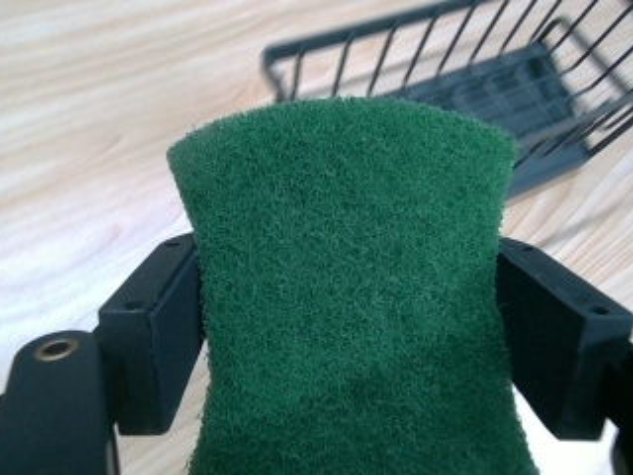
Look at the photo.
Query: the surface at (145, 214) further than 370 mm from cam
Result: No
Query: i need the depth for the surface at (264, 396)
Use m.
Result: Roughly 0.07 m.
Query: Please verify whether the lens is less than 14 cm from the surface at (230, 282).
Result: Yes
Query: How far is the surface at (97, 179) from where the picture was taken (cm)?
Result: Roughly 27 cm.
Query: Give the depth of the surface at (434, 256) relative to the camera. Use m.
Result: It's roughly 0.08 m from the lens.
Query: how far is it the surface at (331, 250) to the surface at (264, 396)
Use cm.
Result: About 3 cm apart.
